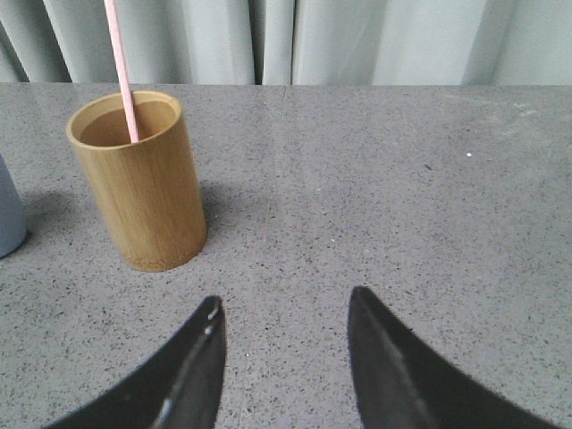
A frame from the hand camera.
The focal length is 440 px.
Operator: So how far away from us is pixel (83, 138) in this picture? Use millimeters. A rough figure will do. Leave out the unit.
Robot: 319
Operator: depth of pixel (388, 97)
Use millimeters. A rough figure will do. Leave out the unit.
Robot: 591
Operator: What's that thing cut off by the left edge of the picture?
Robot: It's a bluish-grey, rounded object that is only partly in view.
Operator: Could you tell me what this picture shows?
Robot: A tan cylindrical holder with a thin pink stick in it stands on a speckled grey surface, with a bluish-grey object at the left edge and two dark gripper fingers in the foreground.
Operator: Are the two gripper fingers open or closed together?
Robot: Open
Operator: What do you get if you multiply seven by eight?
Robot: Fifty-six
